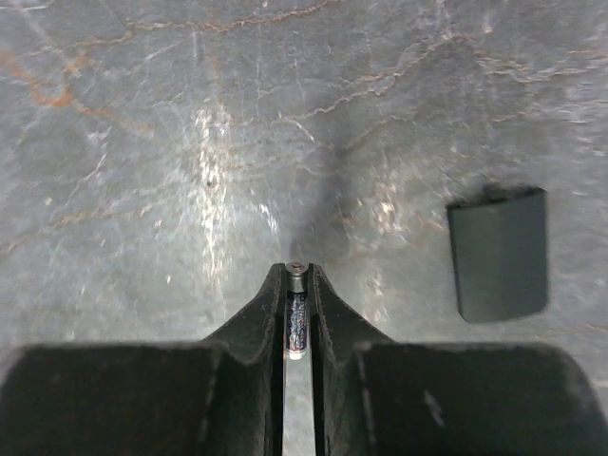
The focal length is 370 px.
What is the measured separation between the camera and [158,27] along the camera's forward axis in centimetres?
14.0

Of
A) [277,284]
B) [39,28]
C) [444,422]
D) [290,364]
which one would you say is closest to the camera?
[444,422]

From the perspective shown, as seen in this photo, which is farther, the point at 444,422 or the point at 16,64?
the point at 16,64

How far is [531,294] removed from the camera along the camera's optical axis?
0.530 feet

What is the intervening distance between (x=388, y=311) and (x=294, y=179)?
75 mm

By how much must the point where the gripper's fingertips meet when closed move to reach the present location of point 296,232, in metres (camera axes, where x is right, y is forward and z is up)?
(0.000, 0.014, 0.017)

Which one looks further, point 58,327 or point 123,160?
point 58,327

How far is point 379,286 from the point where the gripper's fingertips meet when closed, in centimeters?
4.3

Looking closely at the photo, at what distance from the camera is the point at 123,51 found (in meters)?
0.143

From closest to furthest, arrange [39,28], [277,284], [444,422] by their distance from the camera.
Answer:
[444,422] → [277,284] → [39,28]

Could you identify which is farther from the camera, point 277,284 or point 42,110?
point 42,110

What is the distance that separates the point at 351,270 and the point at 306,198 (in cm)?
3.9

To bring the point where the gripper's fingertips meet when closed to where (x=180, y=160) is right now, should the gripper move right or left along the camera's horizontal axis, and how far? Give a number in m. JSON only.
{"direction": "left", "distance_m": 0.049}

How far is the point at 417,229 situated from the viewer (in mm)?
160

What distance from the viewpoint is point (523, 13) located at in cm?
13.2

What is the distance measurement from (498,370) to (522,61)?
5.65 inches

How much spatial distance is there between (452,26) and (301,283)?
0.363 ft

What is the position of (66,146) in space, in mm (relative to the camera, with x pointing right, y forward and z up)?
(-100, 156, 35)

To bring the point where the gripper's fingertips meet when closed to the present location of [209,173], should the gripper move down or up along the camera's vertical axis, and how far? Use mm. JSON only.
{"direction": "up", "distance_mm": 42}

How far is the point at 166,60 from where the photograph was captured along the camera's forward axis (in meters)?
0.143

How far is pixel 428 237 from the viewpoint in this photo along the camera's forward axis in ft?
0.528

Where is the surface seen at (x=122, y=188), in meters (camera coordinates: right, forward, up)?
(-0.079, 0.161, 0.017)

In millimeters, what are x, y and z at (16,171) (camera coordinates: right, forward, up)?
(-125, 161, 25)

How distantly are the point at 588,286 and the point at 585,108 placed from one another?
78mm

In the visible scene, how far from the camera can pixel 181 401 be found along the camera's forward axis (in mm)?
32

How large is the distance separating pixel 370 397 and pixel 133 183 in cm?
15.0

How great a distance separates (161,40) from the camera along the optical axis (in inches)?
5.55
